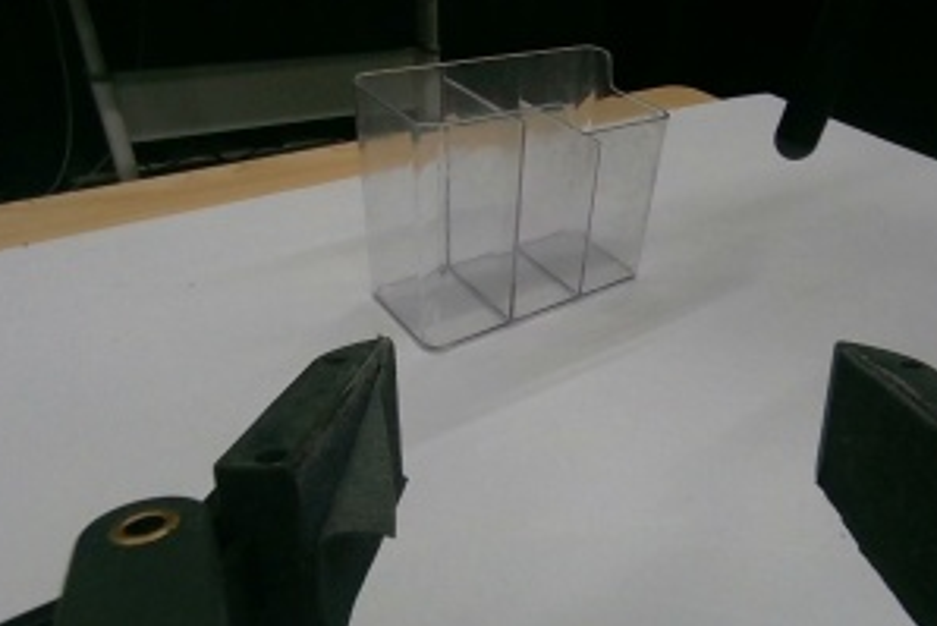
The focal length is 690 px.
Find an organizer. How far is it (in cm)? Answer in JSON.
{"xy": [507, 146], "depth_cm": 25.9}
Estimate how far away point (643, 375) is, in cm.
29.9
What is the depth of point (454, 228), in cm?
26.7
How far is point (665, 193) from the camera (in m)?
0.45
